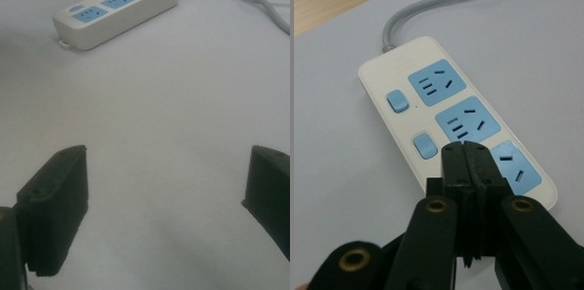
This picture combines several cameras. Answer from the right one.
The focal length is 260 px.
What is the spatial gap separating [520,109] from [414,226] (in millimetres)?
178

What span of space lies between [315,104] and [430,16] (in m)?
0.147

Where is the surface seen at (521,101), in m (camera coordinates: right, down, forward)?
(0.070, -0.036, 0.222)

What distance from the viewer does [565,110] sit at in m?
0.216

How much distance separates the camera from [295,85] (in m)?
0.245

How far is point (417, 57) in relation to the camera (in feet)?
0.688

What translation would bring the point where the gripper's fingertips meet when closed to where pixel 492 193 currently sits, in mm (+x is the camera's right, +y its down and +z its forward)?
(6, 7, -33)

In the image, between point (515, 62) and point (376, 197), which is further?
point (515, 62)

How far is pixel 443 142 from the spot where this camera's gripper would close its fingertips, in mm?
63

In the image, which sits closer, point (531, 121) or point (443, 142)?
point (443, 142)

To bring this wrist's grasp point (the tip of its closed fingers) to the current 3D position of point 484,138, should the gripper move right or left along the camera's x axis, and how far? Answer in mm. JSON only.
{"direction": "right", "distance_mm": 19}

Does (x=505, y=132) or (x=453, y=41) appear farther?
(x=453, y=41)

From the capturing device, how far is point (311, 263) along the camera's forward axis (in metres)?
0.175

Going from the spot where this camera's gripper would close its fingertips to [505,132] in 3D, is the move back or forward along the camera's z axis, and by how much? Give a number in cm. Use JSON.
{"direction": "forward", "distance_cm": 6.2}

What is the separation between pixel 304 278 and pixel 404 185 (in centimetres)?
8.9

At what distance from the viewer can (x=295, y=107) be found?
9.18 inches

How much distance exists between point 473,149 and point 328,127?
153 mm

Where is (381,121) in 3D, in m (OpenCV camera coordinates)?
(-0.048, -0.020, 0.221)

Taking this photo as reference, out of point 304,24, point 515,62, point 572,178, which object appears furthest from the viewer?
point 304,24

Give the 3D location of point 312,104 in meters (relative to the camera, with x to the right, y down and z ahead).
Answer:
(-0.112, -0.036, 0.234)

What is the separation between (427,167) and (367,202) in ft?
0.188

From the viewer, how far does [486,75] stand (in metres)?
0.236

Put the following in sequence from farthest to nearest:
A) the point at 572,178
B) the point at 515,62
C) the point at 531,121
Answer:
the point at 515,62 → the point at 531,121 → the point at 572,178

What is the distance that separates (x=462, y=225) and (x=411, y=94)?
132 millimetres

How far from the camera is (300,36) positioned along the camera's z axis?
0.274 metres

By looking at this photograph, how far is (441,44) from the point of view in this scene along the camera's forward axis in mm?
256

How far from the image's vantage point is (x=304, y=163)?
0.683 feet
